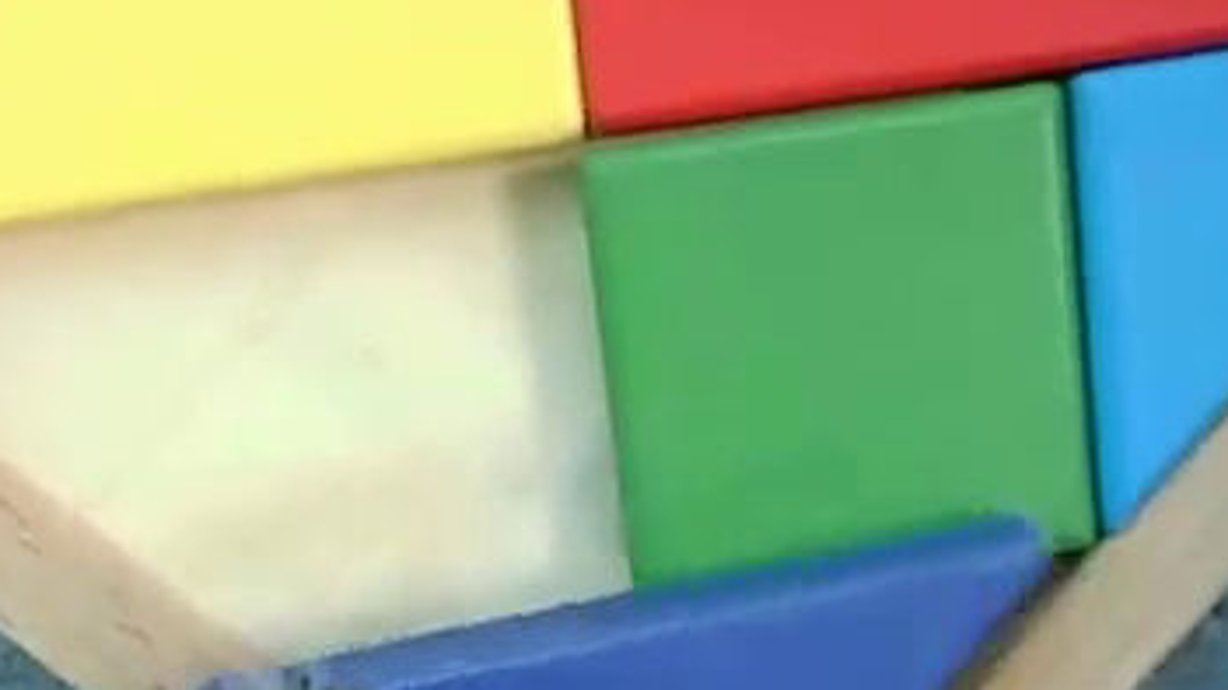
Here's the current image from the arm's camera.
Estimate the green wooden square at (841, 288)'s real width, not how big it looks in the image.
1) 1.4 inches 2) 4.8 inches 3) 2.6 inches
1
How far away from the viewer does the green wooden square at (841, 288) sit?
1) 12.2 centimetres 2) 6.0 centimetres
1
